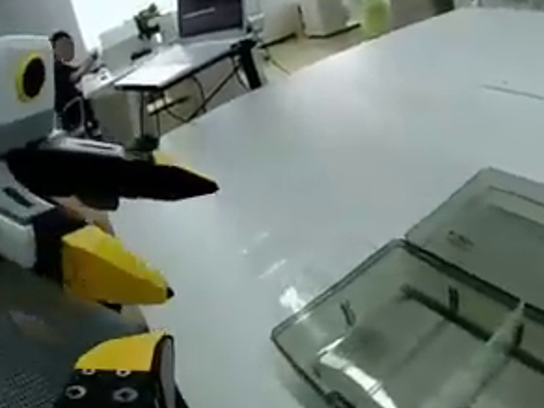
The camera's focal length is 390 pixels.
Along the camera's viewing axis, the spot at pixel <388, 323> is 271 mm out.
In camera coordinates, the spot at pixel <485, 123> has a depth of 446 mm.
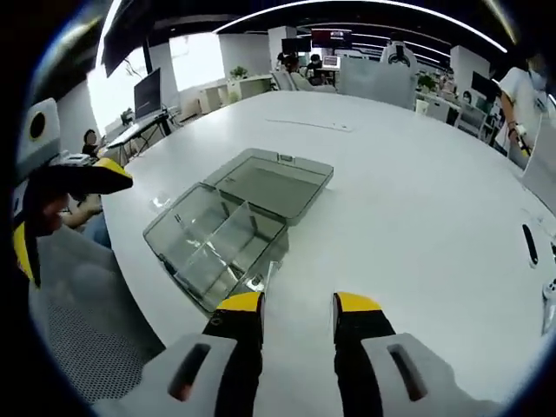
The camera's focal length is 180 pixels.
Along the camera's viewing axis, the spot at pixel <399, 79> is 771 mm out.
In camera coordinates, the spot at pixel <312, 233> has a depth of 229 mm.
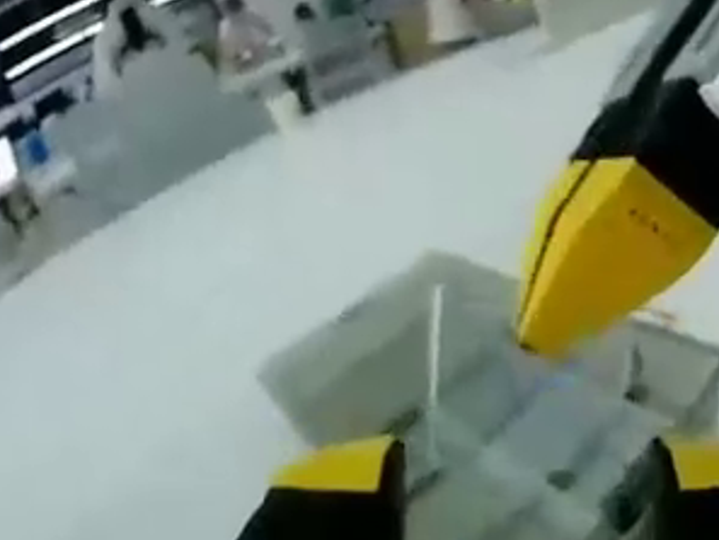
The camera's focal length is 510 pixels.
Along the camera's viewing axis, the white worktop at <110, 408> is 452 mm out.
In camera coordinates, the spot at pixel <562, 71> has a depth of 886 mm.
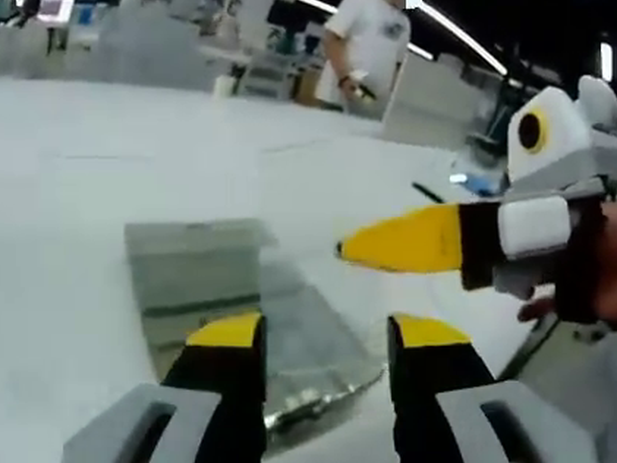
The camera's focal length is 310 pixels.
Along the camera's viewing axis, the white shirt at <367, 31> is 1327 mm out.
In camera coordinates, the spot at pixel <427, 73> has a depth of 1102 mm.
